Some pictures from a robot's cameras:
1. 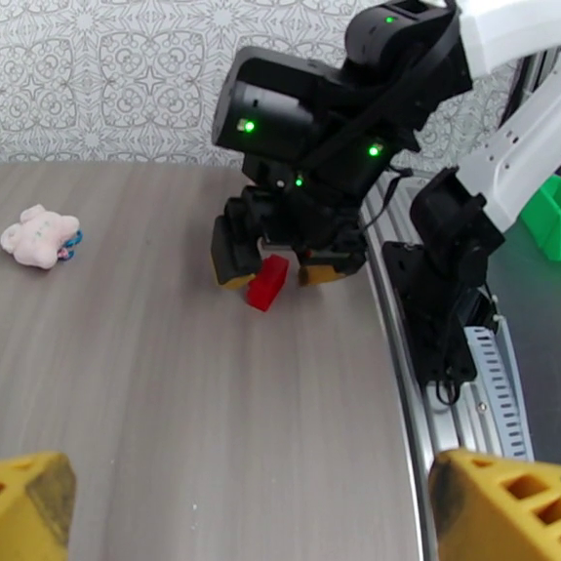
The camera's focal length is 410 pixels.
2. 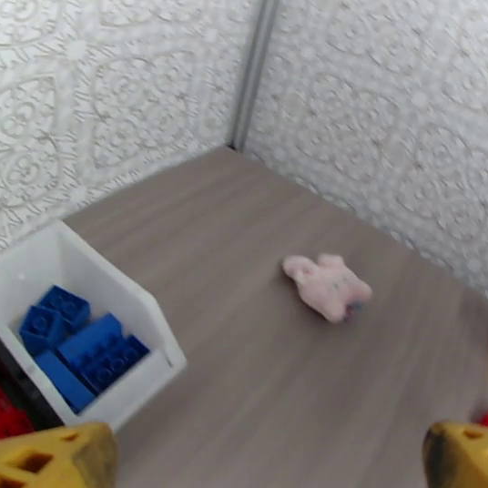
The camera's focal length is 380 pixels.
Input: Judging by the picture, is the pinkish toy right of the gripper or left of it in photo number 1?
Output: Left.
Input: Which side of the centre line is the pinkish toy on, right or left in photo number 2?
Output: Right.
